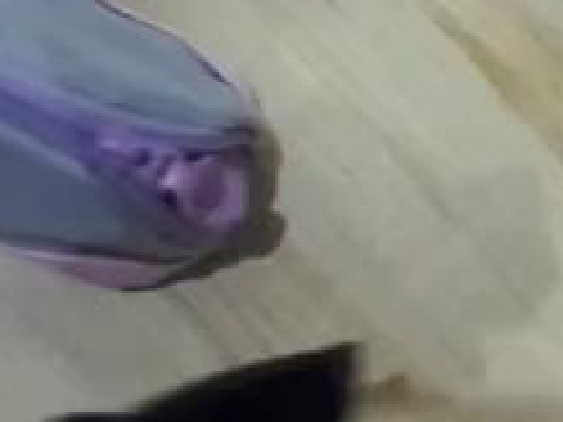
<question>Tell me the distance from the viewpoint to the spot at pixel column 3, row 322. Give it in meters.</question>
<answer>The spot at pixel column 3, row 322 lies at roughly 0.339 m from the camera.</answer>
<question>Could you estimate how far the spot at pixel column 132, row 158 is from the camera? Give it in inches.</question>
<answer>The distance between the lens and the spot at pixel column 132, row 158 is 10.2 in.</answer>
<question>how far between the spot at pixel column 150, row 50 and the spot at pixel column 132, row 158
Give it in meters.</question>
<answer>The spot at pixel column 132, row 158 lies at a distance from the spot at pixel column 150, row 50 of about 0.044 m.</answer>
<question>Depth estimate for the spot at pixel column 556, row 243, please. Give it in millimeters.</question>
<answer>The camera sees the spot at pixel column 556, row 243 at a depth of 330 mm.</answer>
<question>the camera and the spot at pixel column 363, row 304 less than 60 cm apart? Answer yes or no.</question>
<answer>yes</answer>
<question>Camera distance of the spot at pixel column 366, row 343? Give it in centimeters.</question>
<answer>In camera coordinates, the spot at pixel column 366, row 343 has a depth of 33.0 cm.</answer>
